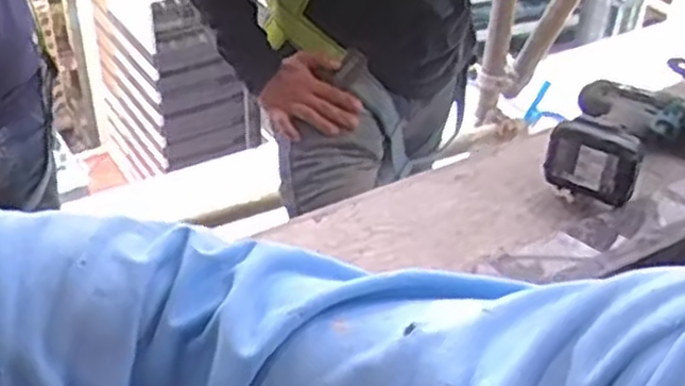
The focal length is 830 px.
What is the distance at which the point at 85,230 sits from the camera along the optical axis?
29.6cm

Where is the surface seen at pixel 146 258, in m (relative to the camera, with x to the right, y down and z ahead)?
(-0.070, 0.024, 0.297)

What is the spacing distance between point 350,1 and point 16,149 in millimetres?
511

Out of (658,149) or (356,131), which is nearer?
(658,149)

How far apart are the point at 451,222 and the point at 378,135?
1.496 feet

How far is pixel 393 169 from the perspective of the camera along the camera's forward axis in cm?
131.0

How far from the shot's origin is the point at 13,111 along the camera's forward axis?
3.650ft

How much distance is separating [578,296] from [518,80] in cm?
163.2

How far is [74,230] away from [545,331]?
16.4 cm

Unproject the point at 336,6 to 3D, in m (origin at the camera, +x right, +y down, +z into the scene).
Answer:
(-0.009, -0.270, 1.212)

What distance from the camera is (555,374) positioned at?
241 mm

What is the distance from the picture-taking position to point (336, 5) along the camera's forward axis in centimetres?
121.3

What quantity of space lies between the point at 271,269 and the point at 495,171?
0.585m

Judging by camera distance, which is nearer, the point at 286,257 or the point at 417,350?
the point at 417,350

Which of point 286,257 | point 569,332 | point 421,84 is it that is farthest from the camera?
point 421,84

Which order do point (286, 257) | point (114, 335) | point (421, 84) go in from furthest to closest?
point (421, 84), point (286, 257), point (114, 335)

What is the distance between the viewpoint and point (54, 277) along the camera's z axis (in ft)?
0.924

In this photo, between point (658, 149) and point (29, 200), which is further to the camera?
point (29, 200)

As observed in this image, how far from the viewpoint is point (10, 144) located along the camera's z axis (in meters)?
1.100

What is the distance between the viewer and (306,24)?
1225mm

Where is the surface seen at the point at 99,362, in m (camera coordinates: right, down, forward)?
(-0.085, 0.059, 0.288)

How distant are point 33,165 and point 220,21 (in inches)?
13.54

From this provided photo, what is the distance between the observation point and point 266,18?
1.225 m
